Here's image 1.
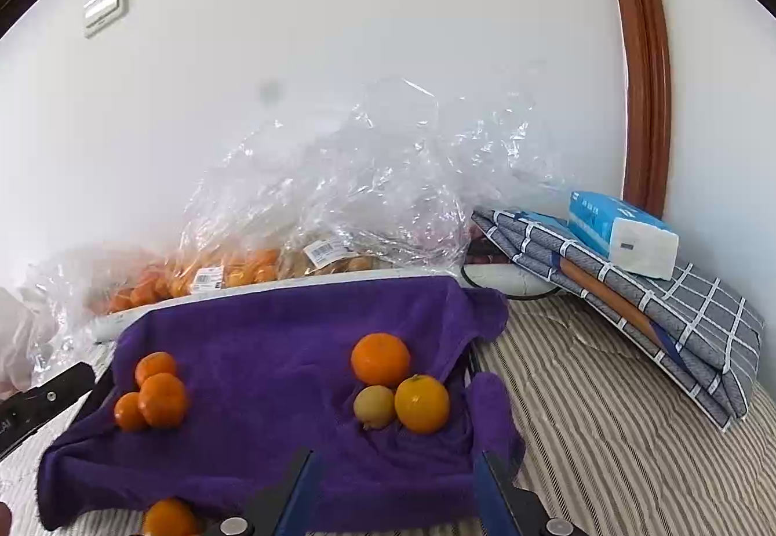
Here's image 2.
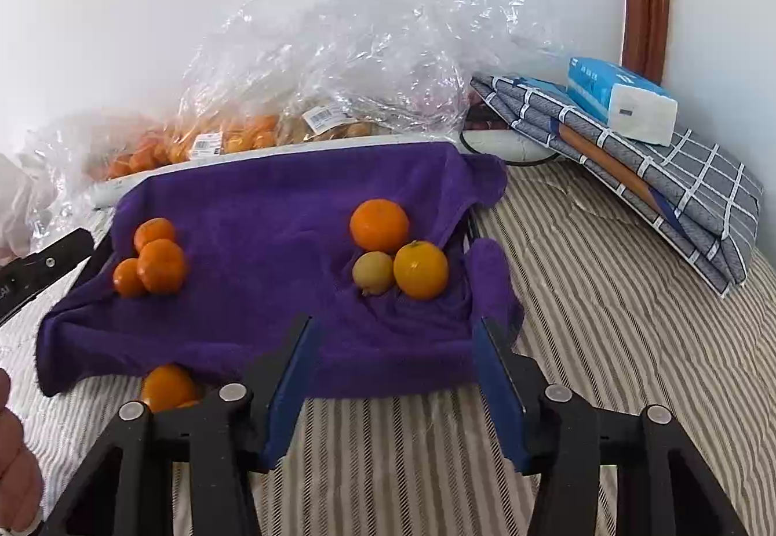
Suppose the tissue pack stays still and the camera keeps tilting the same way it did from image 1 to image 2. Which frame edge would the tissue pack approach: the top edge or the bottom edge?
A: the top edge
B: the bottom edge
A
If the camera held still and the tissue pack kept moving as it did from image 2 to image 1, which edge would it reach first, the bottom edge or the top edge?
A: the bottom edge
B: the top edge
A
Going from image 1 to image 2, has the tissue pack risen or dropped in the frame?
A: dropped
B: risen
B
